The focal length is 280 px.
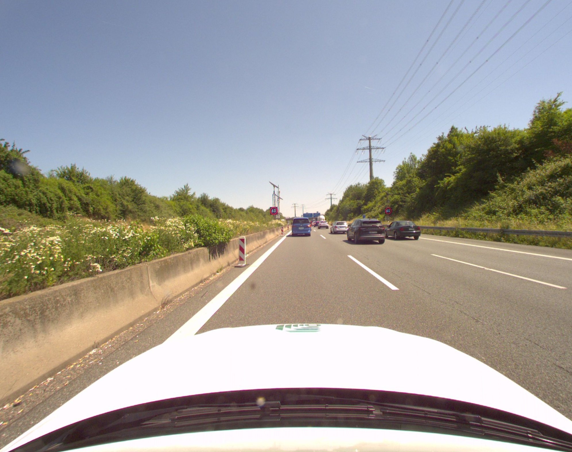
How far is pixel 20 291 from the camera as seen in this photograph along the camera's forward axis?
310 centimetres

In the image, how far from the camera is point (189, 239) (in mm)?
7563

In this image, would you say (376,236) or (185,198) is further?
(185,198)

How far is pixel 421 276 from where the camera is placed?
7.17m

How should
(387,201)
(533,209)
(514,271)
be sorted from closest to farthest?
(514,271), (533,209), (387,201)

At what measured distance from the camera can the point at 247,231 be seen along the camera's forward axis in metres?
15.7

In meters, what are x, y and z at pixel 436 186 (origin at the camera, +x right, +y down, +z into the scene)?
(20.62, -5.38, 37.26)

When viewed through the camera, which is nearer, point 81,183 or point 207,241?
point 207,241

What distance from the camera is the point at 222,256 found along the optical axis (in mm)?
9607

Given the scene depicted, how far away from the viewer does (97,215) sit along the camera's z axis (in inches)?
1531

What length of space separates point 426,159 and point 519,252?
1343 inches

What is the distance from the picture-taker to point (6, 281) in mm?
2987

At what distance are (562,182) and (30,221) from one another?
144ft

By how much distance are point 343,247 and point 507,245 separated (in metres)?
8.56

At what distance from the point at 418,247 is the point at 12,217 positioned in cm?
3347

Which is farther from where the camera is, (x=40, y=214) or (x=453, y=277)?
(x=40, y=214)

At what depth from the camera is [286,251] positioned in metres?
13.8

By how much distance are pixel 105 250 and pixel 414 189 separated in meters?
49.2

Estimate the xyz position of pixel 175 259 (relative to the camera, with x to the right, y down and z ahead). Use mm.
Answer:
(-2380, 718, 6113)

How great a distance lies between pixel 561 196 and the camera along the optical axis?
1714 cm

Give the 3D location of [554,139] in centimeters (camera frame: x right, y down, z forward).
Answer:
(2311, -736, 2298)

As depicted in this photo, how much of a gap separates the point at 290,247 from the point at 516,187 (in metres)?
20.8

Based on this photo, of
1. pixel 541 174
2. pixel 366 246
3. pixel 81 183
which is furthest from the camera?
pixel 81 183
